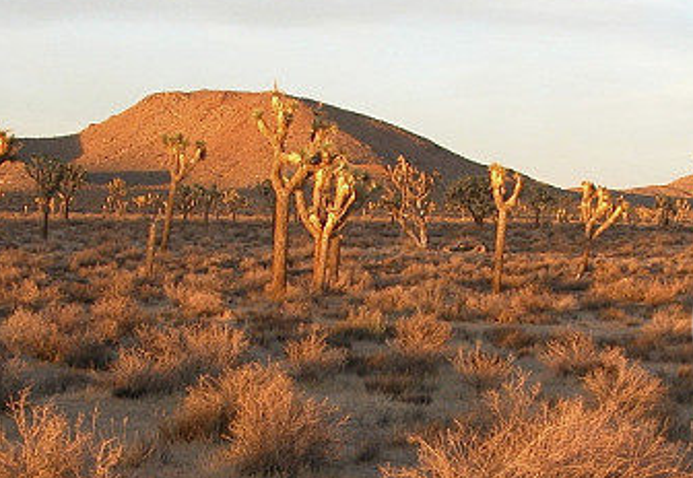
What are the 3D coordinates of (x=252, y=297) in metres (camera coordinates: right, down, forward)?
(-2.27, 1.44, 27.88)

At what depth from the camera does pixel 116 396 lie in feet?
45.6

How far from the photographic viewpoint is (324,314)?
24.3 metres

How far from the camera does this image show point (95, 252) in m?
43.7

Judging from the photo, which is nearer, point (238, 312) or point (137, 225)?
point (238, 312)

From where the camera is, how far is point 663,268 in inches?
1622

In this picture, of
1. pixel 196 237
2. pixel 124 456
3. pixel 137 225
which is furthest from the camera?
pixel 137 225

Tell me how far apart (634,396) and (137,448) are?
5575mm

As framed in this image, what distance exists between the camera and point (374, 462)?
35.8 ft

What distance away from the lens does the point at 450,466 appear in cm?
794

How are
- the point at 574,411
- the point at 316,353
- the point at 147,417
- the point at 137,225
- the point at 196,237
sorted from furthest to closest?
the point at 137,225 > the point at 196,237 > the point at 316,353 > the point at 147,417 > the point at 574,411

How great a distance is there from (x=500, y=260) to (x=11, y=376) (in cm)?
2024

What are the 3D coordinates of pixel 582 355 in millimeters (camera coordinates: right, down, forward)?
(3386, 1683, 16585)

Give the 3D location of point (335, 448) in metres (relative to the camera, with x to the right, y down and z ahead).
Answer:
(-0.11, 1.94, 10.58)

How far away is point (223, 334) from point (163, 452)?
474cm

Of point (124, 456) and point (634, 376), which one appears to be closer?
point (124, 456)

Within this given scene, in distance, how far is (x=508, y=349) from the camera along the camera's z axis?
19.2 metres

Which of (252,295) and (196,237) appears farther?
(196,237)

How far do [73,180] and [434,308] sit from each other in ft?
154

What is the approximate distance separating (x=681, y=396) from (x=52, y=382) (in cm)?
814

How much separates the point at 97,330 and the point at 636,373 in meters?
9.10

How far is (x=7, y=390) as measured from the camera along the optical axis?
42.7 feet

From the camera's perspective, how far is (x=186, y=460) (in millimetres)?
10623
